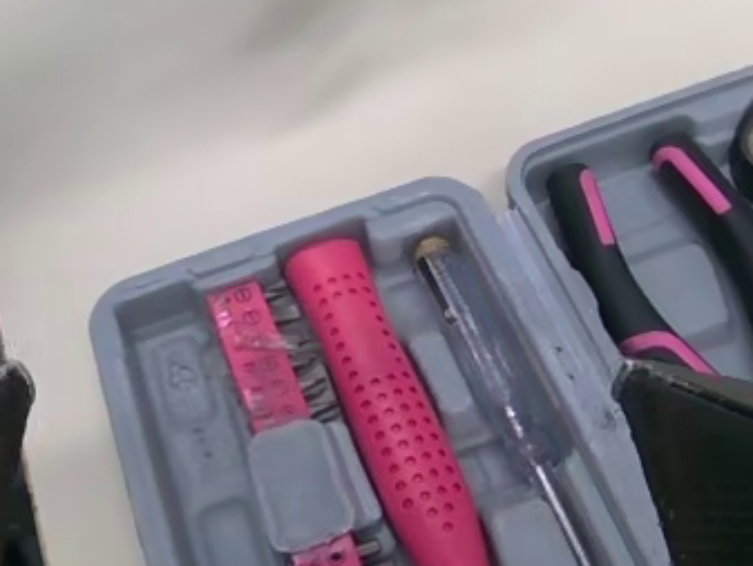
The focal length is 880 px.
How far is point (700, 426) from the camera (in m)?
0.085
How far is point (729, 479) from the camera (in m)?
0.079
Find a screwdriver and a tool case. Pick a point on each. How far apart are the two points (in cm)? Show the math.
Screwdriver: at (389, 414), depth ≈ 22.6 cm
Tool case: at (237, 500), depth ≈ 23.6 cm
Gap across the image ≈ 4.6 cm
Depth gap = 23.6 - 22.6 = 1.0 cm
Straight-line distance = √(gap across the image² + depth gap²) = √(4.6² + 1.0²) = 4.7 cm
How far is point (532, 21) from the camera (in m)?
0.304
